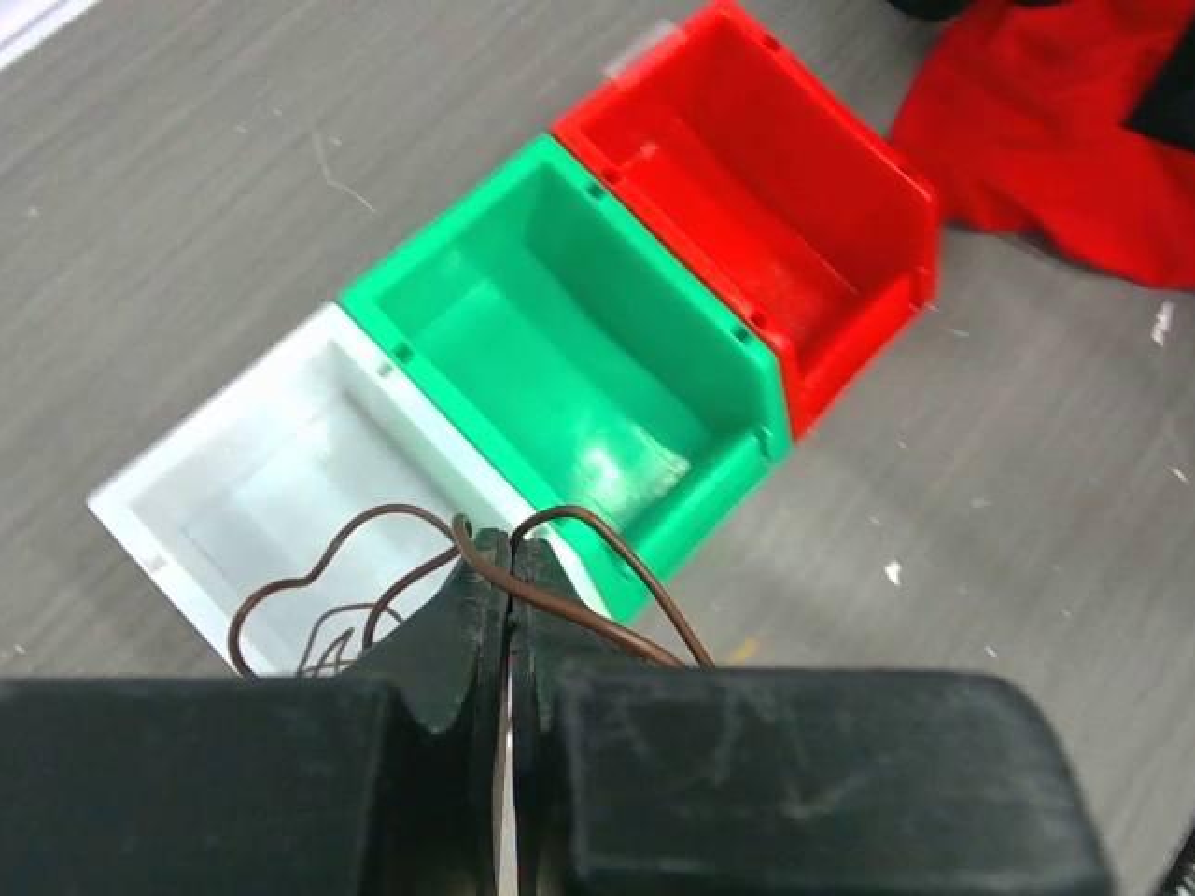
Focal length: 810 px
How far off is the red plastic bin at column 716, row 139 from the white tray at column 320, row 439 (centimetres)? 26.6 centimetres
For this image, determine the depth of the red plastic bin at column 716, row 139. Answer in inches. 17.3 inches
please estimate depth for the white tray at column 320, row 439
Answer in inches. 15.1 inches
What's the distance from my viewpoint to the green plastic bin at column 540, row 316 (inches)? 16.2 inches
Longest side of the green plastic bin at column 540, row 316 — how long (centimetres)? 18.0 centimetres
